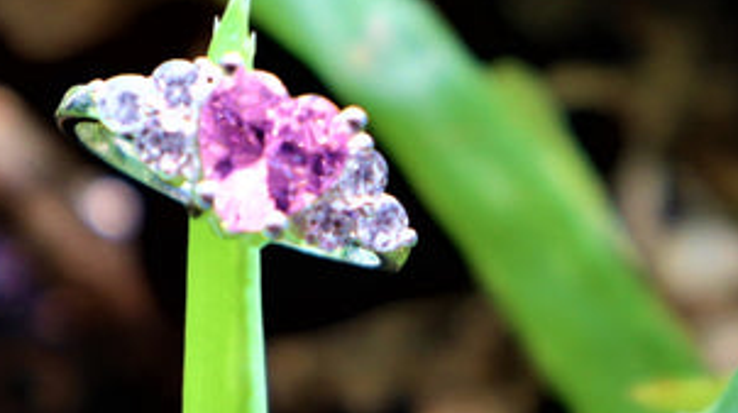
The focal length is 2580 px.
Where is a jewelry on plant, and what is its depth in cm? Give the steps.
Location: (248, 157)
Endpoints: (74, 86), (414, 233)
Span in the image = √((414 − 74)² + (233 − 86)²) = 370 px
Physical span ≈ 2.0 cm
Distance = focal length × physical span ÷ span in the image = 2580 × 2.0 ÷ 370 = 13.9 cm
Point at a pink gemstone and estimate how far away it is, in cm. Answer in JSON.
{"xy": [306, 150], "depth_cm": 13.9}
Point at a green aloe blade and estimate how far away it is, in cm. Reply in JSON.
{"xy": [421, 116], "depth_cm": 22.7}
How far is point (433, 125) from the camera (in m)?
0.227
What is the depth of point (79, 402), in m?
0.282
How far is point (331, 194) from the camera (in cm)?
14.0
